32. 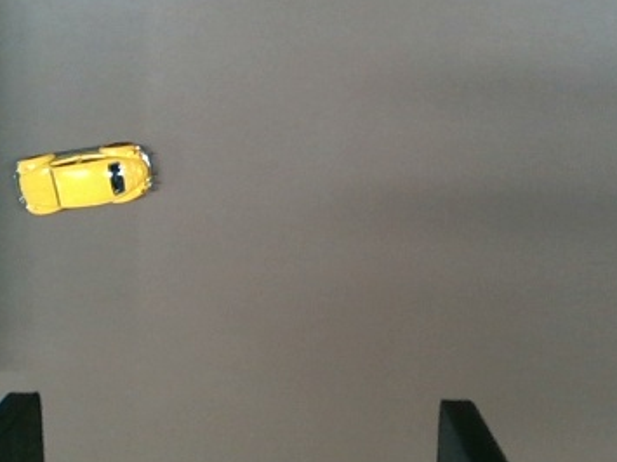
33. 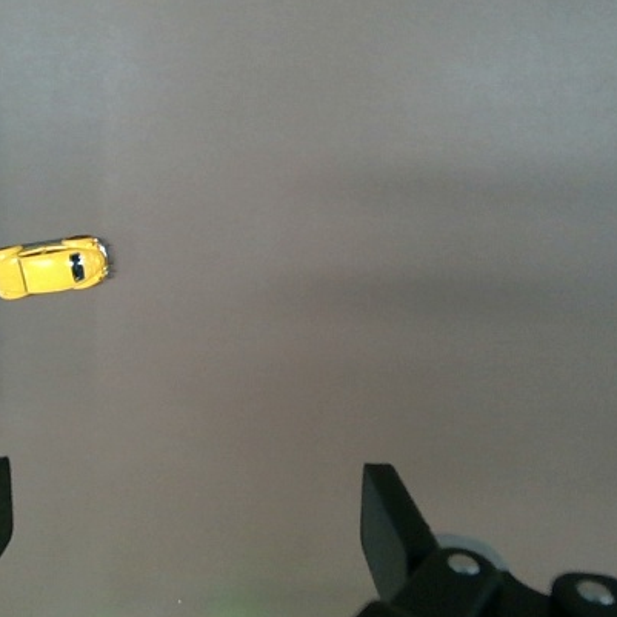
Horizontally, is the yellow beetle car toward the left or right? left
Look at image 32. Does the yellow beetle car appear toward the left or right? left
